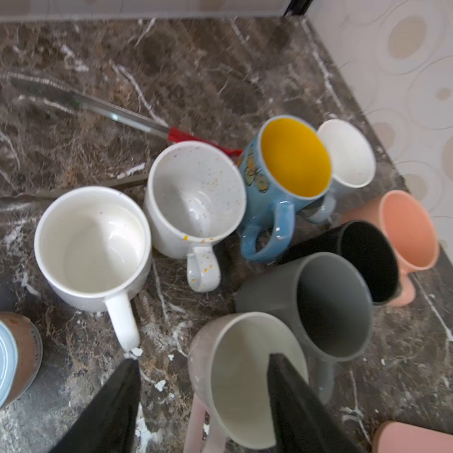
Question: hmm, the grey mug at pixel (328, 306)... left of my hand or right?
Answer: right

Question: How far forward, along the gripper's axis, is the grey mug at pixel (328, 306) from the tips of the jaws?
Answer: approx. 12.7 centimetres

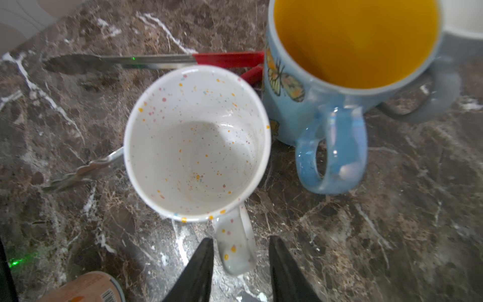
Question: hmm, the red-handled knife at pixel (156, 60)... left of my hand or right?
Answer: left

Question: How far forward, along the gripper's axis, is the red-handled knife at pixel (156, 60) from the tips of the jaws?
Answer: approx. 17.0 centimetres

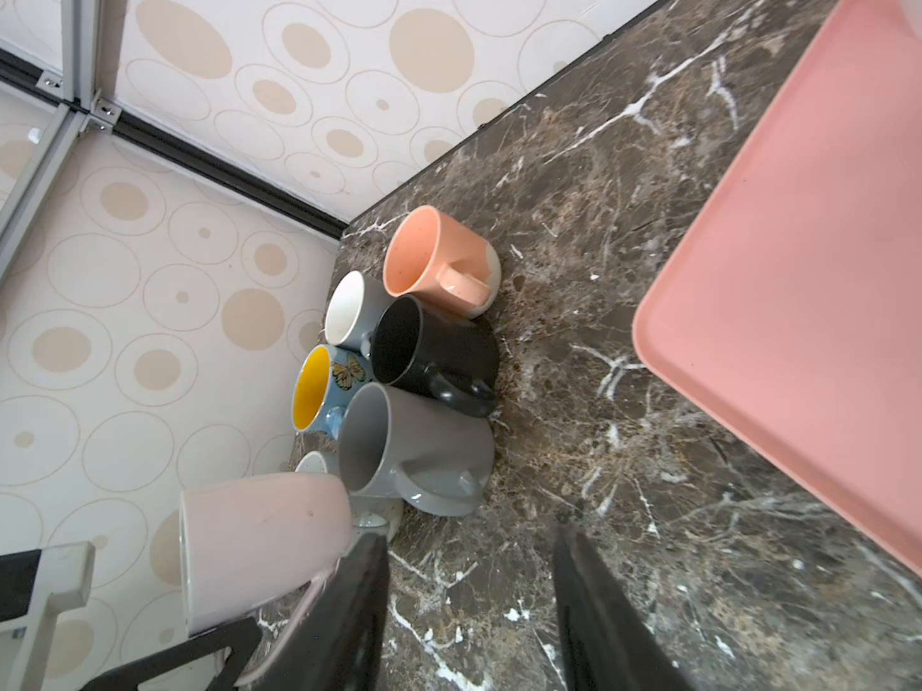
Question: hmm, the flat pink plastic tray at pixel (882, 263)... left of my hand or right?
Answer: right

Question: How far forward, along the gripper's axis, is the flat pink plastic tray at pixel (882, 263) from the tips of the jaws?
Answer: approx. 14.1 centimetres

